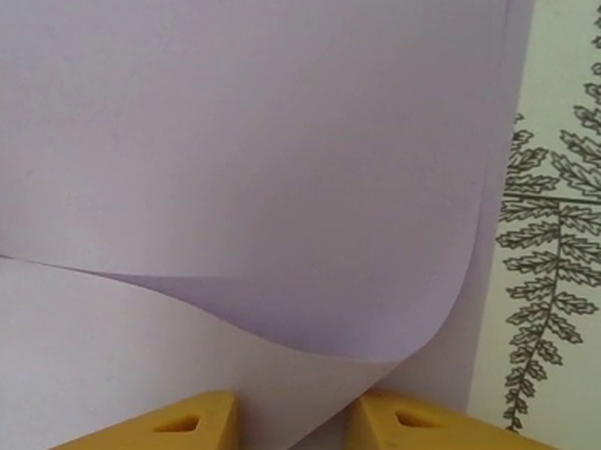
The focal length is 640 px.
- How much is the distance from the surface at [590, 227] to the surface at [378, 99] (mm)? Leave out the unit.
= 31
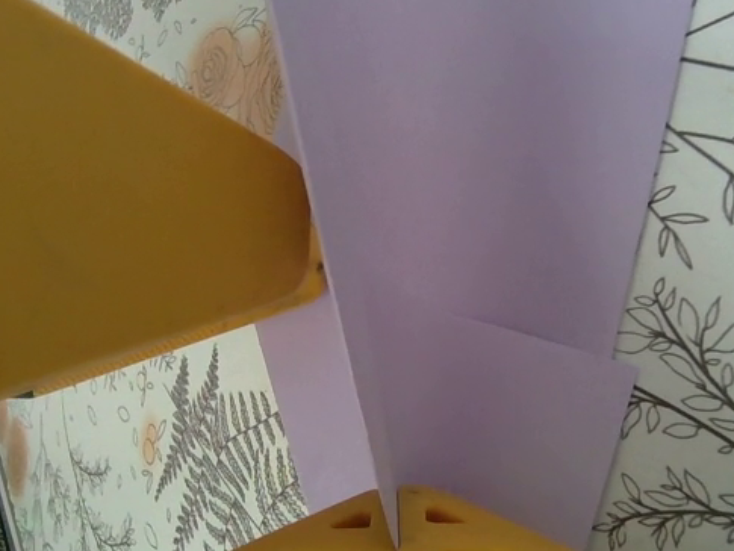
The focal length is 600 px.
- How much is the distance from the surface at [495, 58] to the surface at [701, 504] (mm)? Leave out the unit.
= 77
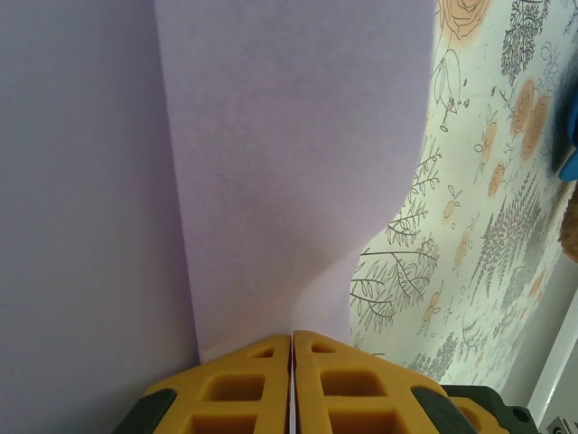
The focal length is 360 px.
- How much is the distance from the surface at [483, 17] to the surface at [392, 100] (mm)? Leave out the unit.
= 64
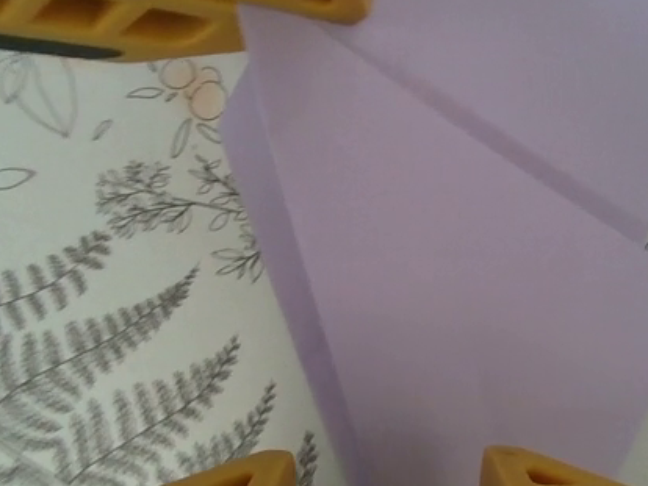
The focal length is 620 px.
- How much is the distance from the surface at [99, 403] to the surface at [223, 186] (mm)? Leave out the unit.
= 54
